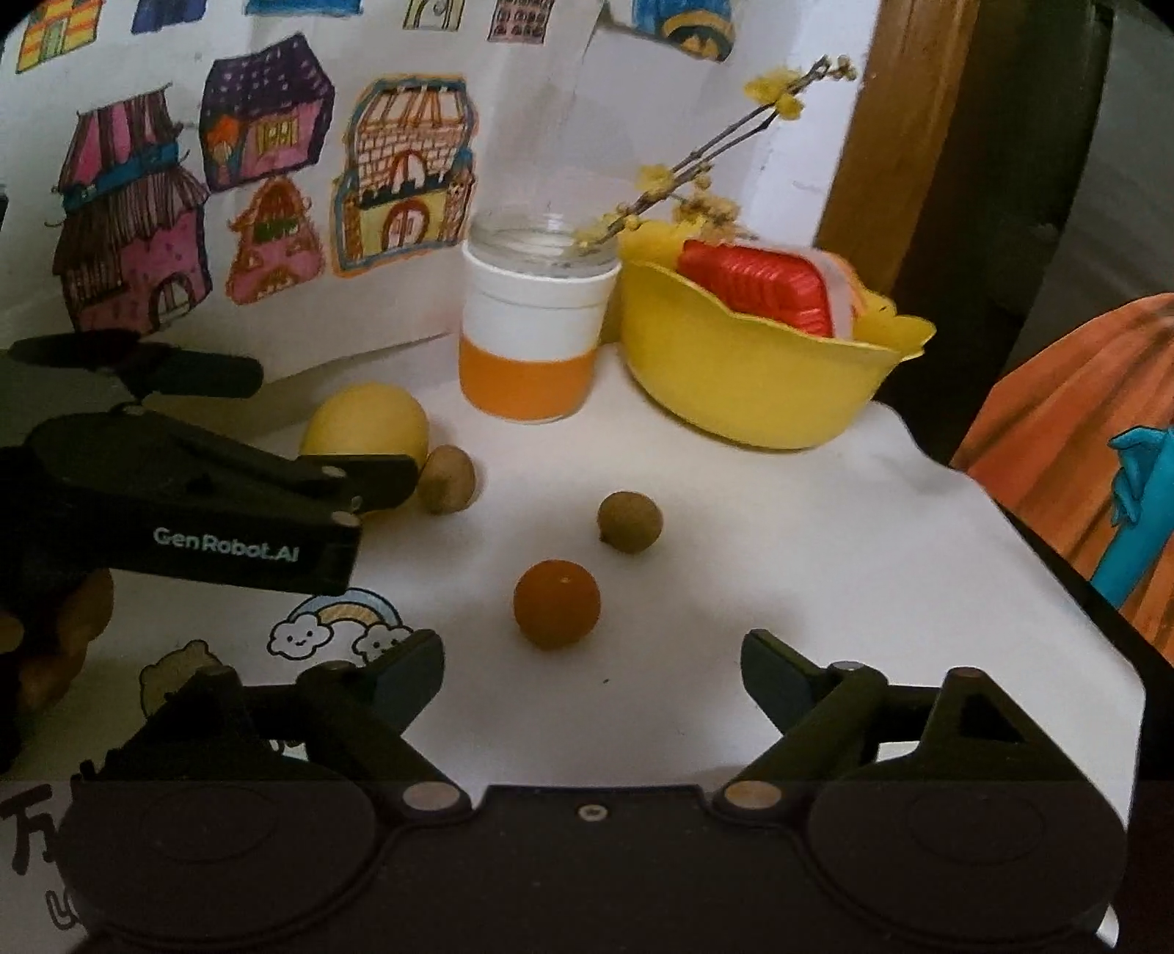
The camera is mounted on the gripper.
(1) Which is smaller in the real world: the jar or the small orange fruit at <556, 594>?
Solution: The small orange fruit
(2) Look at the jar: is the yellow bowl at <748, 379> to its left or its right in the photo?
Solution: Right
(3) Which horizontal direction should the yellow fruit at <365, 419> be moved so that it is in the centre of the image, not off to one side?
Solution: Right
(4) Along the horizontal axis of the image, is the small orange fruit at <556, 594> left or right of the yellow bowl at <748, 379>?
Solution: Left
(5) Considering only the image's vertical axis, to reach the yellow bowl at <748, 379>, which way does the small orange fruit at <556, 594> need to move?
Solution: Up
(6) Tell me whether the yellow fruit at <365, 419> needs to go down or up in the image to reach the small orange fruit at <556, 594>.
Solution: Down
